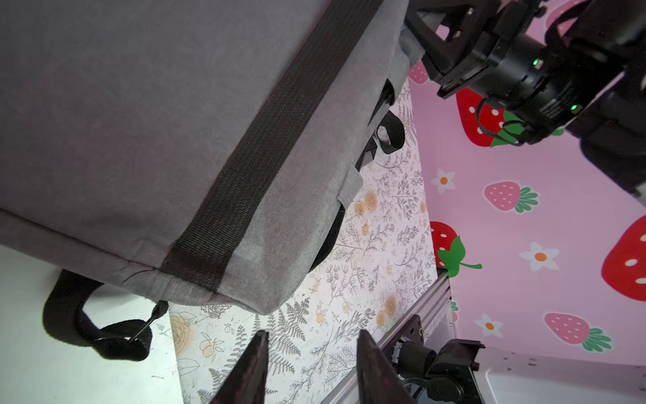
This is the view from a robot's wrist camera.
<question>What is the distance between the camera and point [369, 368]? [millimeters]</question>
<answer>About 72 millimeters from the camera.</answer>
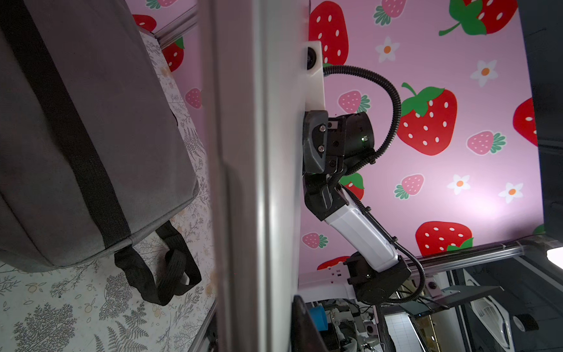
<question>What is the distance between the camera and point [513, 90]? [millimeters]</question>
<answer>About 613 millimeters from the camera.</answer>
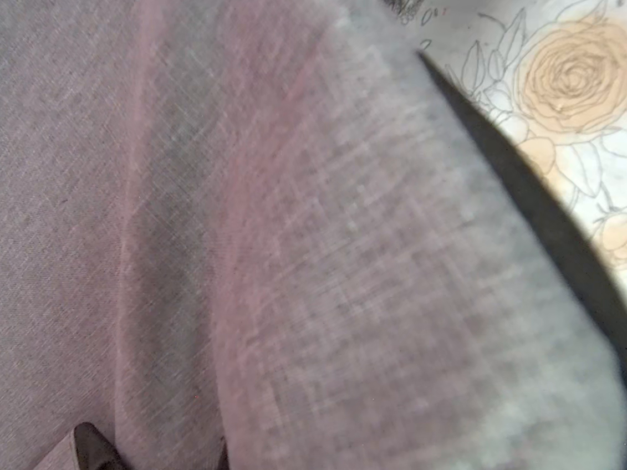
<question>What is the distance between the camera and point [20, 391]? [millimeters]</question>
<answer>About 131 millimeters from the camera.</answer>
